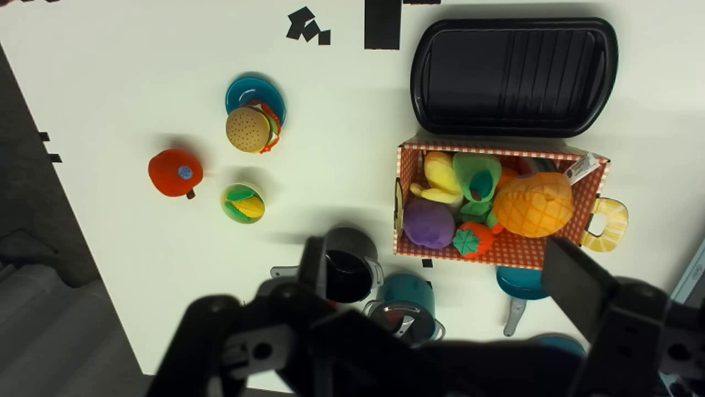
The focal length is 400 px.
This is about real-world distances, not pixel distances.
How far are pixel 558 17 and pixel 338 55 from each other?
0.942 ft

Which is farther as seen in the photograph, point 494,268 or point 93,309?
point 93,309

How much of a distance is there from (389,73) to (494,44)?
0.143 metres

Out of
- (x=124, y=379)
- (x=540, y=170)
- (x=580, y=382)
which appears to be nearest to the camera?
(x=580, y=382)

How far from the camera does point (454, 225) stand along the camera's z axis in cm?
59.2

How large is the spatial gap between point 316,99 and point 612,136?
42.8cm

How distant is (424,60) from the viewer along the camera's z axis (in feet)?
1.753

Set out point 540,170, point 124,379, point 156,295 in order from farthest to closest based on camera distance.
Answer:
point 124,379
point 156,295
point 540,170

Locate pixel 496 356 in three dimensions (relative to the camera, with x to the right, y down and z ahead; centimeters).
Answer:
(3.3, 3.6, 9.2)

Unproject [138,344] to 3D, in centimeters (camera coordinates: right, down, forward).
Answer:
(-54.0, 36.6, 101.5)

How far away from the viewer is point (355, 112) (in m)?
0.615

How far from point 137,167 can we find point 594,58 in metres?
0.740

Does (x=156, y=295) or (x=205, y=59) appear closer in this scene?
(x=205, y=59)

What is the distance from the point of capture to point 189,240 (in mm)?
806

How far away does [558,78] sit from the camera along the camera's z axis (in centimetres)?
53.0

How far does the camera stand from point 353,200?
697mm

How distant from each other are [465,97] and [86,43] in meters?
0.586

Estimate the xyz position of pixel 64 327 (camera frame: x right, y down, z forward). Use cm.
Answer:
(-128.8, 57.4, 180.3)

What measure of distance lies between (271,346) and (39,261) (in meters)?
2.578

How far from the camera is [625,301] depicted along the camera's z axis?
0.361ft

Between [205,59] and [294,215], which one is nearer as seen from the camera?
[205,59]

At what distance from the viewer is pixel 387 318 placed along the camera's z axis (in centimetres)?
70.2

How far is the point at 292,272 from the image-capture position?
0.707 m
